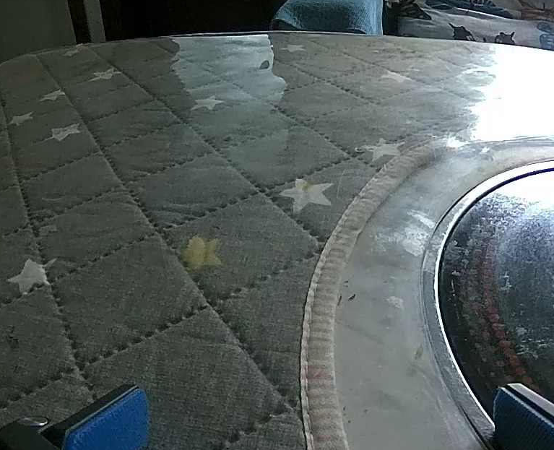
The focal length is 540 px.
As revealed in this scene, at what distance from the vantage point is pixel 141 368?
16.5 cm

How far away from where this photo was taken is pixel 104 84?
407mm

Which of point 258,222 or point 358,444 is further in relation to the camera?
point 258,222

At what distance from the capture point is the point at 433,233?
8.53 inches

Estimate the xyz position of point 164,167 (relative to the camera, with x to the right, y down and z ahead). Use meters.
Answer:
(-0.059, -0.030, 0.276)

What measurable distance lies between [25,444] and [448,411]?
0.116m

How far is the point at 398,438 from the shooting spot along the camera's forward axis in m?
0.138

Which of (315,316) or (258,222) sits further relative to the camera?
(258,222)

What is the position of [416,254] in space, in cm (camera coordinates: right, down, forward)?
(5.5, 1.1, 20.5)

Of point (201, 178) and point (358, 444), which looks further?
point (201, 178)

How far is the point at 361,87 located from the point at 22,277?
0.825 feet

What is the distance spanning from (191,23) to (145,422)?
7.703 feet

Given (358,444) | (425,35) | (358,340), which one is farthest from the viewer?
(425,35)

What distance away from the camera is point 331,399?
15.0cm

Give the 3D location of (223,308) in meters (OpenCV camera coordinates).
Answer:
(-0.019, 0.029, 0.186)

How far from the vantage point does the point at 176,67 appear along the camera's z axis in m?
0.424

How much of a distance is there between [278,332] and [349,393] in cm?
3.3

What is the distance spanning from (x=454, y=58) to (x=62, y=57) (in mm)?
384

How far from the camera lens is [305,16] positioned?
1144 mm

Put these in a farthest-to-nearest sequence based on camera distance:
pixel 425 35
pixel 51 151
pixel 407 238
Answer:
1. pixel 425 35
2. pixel 51 151
3. pixel 407 238

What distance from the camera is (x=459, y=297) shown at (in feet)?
0.604

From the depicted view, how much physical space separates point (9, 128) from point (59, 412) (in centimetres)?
27.3

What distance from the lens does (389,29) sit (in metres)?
1.490
